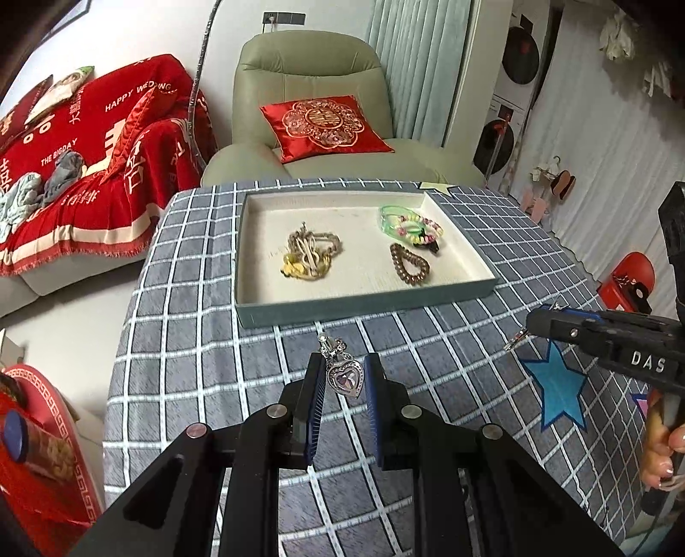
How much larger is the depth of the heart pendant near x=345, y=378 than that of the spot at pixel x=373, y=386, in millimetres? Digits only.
41
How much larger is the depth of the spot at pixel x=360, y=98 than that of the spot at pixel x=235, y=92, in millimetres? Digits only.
157
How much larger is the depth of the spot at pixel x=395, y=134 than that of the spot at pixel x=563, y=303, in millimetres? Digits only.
912
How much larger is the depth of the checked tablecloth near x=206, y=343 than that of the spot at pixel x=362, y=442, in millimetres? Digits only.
39
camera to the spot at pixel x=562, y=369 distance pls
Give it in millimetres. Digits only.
239
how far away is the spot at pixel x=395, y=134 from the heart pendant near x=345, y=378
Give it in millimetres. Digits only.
1454
